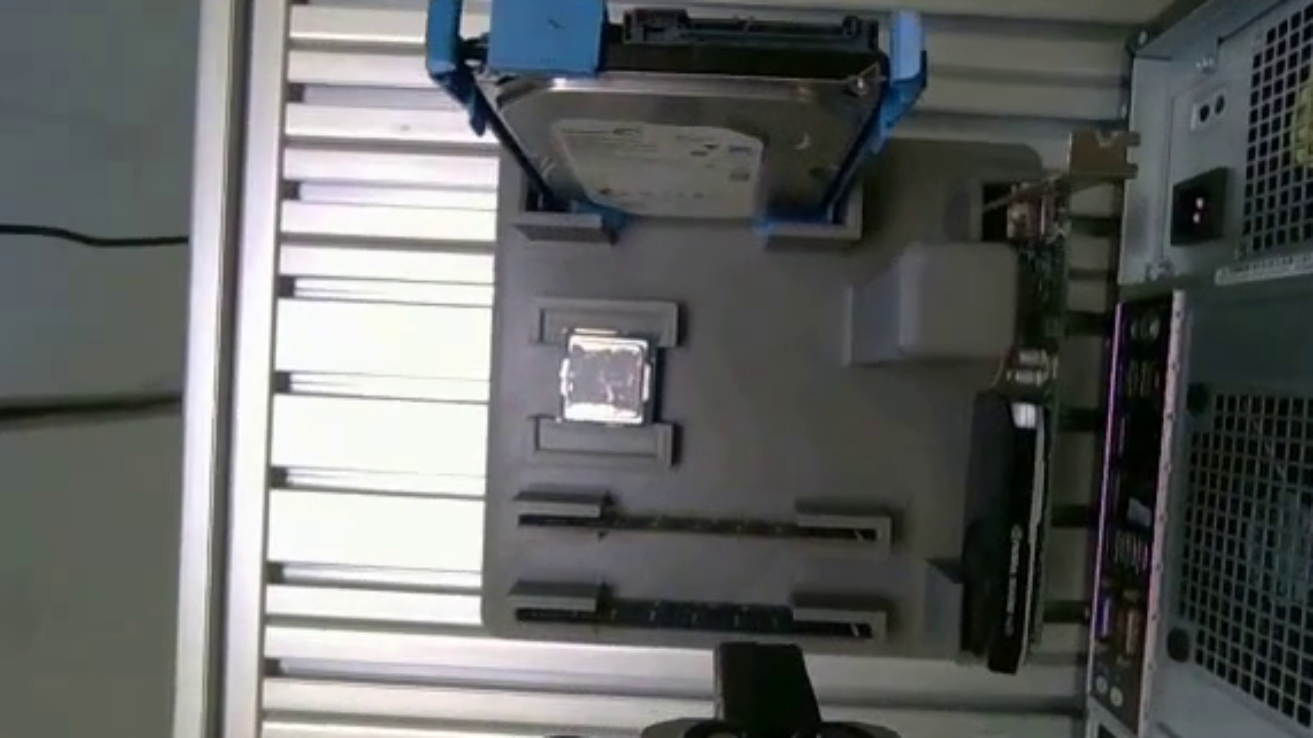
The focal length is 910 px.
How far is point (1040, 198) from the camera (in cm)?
28.4
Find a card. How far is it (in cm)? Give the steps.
Pixel: (1003, 523)
Opposite edges: (991, 667), (1016, 388)
Size in the image = √((1016 − 991)² + (667 − 388)²) = 280 px
Actual size ≈ 9.3 cm
Distance = focal length × actual size / size in the image = 910 × 9.3 / 280 = 30.2 cm
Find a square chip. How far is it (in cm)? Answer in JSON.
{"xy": [603, 385], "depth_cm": 35.0}
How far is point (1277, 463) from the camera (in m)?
0.254
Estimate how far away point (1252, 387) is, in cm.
26.8
